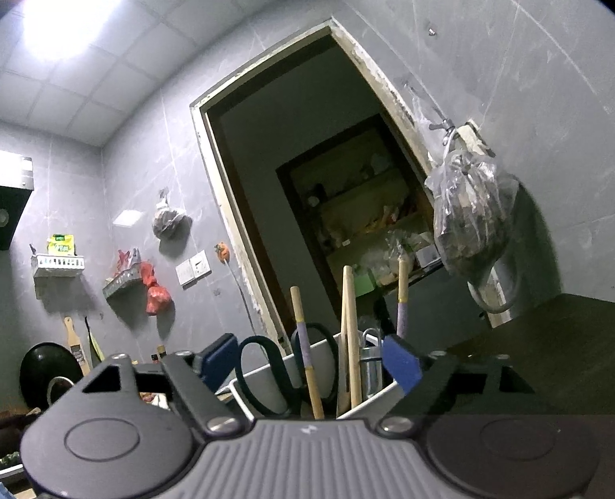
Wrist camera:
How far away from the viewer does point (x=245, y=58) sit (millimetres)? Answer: Maybe 1132 mm.
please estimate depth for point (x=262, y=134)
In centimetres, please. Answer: Close to 237.4 cm.
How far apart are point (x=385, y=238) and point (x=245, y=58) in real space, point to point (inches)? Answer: ~59.9 in
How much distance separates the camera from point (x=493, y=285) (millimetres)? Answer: It's 752 mm away.
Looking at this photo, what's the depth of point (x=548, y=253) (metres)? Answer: Somewhere near 0.511 m.
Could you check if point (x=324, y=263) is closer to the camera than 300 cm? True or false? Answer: True
